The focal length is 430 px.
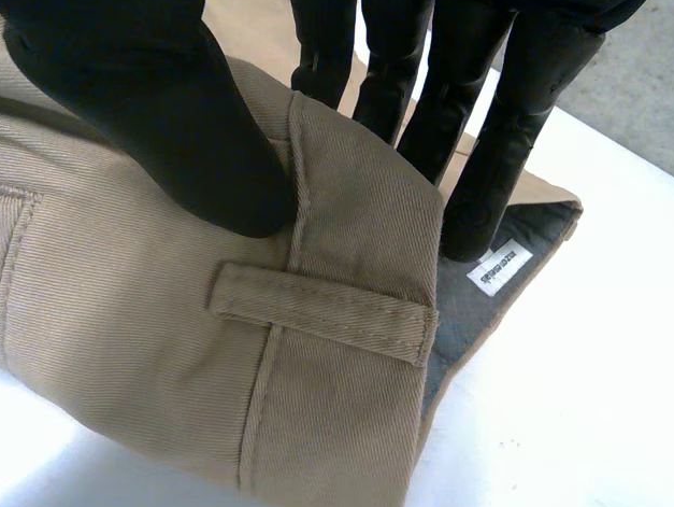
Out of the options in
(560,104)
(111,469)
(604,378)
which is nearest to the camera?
(111,469)

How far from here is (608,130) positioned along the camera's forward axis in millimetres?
571

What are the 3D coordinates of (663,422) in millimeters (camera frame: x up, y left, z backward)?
(-81, -157, -204)

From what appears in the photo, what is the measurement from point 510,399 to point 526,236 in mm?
122

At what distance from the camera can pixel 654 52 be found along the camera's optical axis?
0.514 metres

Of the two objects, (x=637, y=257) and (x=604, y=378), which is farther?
(x=637, y=257)

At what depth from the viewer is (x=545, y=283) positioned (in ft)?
0.821

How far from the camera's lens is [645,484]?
17.7 cm

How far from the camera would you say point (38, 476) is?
12.3cm

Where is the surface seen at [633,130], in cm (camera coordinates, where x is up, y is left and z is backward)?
(16.2, -39.3, -55.7)

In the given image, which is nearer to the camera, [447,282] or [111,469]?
[111,469]

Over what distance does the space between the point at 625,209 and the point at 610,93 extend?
0.252 m

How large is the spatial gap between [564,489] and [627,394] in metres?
0.076

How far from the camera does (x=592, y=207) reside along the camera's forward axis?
0.364 metres

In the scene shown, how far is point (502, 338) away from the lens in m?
0.208

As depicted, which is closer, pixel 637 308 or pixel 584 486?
pixel 584 486

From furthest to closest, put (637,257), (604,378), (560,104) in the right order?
1. (560,104)
2. (637,257)
3. (604,378)

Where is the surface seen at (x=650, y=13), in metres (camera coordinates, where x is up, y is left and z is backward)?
(0.285, -0.373, -0.501)

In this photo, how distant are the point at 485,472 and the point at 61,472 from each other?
14.2 centimetres

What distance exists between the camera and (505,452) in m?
0.166

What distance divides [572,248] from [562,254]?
0.061ft

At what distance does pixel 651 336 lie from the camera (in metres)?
0.251
